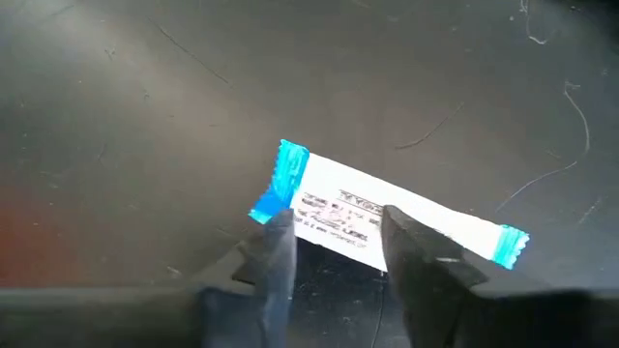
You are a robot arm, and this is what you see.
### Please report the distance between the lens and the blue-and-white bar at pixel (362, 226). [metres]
0.11 m

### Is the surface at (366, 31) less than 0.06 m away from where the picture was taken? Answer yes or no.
no

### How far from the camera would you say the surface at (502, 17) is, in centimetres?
12 cm

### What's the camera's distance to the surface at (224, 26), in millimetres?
129 mm

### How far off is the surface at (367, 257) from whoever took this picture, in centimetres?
11 cm

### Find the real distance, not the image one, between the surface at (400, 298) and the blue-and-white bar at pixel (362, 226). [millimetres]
28 mm

